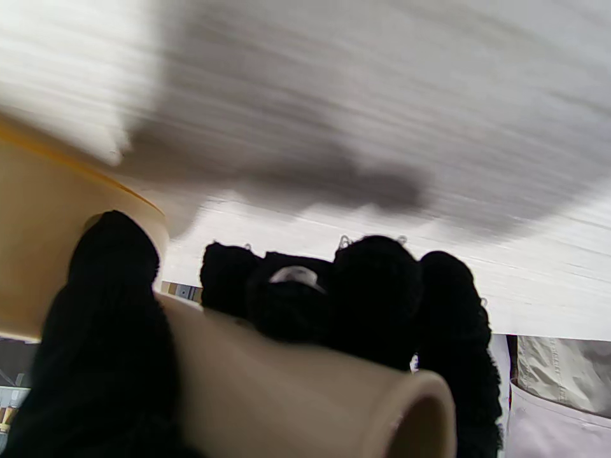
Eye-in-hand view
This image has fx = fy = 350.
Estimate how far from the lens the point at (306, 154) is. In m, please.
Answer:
About 0.082 meters.
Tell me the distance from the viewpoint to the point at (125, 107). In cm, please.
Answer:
About 7.6 centimeters.
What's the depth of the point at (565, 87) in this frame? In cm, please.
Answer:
About 5.0 centimeters.
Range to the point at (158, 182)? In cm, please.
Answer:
About 11.2 centimeters.
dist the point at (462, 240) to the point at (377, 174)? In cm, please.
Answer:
About 5.5 centimeters.
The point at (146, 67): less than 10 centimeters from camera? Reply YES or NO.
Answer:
YES.
